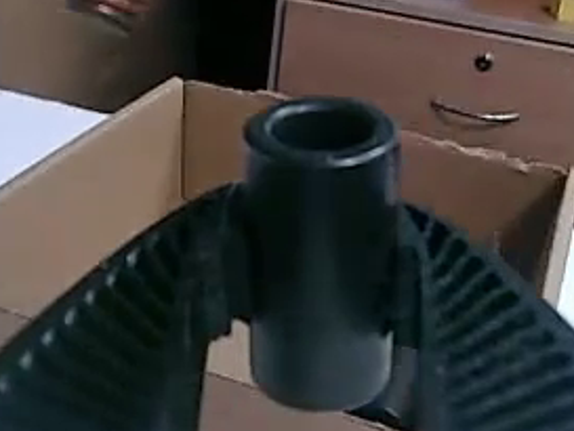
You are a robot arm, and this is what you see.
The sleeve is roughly 2.1 cm across.
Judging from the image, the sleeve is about 4.5 cm long.
